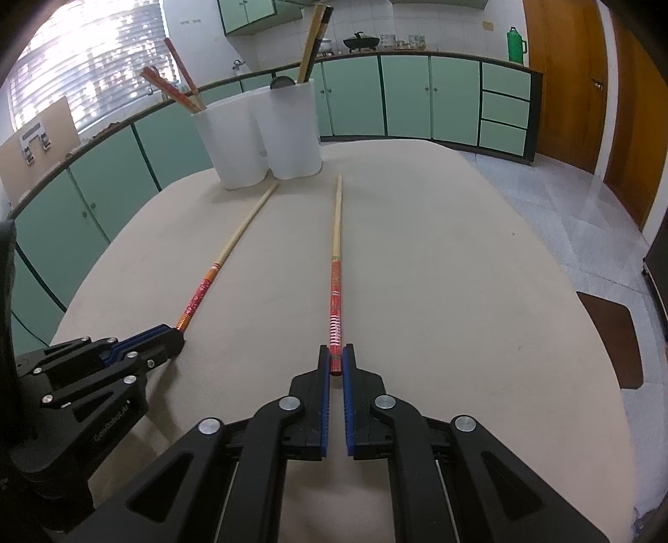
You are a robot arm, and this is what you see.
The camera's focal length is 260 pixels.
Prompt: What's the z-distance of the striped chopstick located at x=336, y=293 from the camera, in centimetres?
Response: 16.0 centimeters.

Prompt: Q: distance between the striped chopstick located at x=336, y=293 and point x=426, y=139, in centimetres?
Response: 204.7 centimeters.

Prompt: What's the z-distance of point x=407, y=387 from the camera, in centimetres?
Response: 11.6 centimeters.

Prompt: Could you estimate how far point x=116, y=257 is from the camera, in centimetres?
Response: 27.5 centimeters.

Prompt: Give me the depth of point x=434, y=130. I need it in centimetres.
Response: 167.1 centimeters.

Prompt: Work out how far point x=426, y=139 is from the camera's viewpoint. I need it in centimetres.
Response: 175.7 centimeters.

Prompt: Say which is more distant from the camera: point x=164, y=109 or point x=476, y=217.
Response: Point x=164, y=109.

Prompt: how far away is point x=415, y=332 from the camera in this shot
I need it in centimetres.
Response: 13.8 centimeters.

